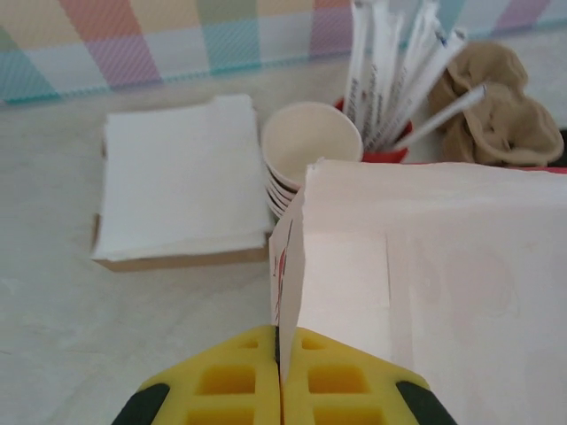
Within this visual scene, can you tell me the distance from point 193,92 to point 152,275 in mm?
311

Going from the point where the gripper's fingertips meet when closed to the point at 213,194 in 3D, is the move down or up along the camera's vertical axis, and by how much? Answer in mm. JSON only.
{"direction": "up", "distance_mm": 59}

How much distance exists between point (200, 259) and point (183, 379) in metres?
0.375

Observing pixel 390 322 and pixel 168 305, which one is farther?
pixel 168 305

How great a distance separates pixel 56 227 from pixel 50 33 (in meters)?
0.276

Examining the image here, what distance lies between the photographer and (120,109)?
1.842 ft

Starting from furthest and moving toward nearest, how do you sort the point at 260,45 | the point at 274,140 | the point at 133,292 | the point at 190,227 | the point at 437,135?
the point at 260,45, the point at 437,135, the point at 133,292, the point at 190,227, the point at 274,140

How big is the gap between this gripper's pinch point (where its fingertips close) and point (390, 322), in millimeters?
186

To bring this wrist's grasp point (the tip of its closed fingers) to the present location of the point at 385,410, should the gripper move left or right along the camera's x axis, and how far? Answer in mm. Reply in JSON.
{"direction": "right", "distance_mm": 16}

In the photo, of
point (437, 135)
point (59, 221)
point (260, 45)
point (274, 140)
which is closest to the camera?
point (274, 140)

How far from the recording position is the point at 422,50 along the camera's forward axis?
36.8 cm

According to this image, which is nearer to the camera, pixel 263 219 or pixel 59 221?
pixel 263 219

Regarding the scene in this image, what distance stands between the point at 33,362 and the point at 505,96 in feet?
2.170

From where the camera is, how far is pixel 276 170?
1.033 ft

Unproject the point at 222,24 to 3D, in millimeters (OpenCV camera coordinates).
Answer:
(-85, -290, 529)

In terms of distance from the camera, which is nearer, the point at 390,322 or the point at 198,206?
the point at 390,322

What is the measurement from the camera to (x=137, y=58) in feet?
1.822

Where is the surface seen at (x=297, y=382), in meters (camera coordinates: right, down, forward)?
(0.003, 0.031, 0.063)

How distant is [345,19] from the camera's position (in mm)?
565

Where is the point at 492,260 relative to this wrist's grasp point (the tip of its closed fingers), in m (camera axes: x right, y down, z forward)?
(0.160, 0.000, 0.167)

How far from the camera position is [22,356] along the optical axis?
1.357ft

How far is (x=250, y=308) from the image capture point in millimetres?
436

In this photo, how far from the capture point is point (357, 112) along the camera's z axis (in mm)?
428

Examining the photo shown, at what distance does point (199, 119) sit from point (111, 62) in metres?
0.215

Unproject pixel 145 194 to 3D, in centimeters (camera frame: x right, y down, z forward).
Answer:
(-16.4, -2.4, 42.9)

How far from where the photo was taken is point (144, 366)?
410mm

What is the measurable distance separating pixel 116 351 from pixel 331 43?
57.5 centimetres
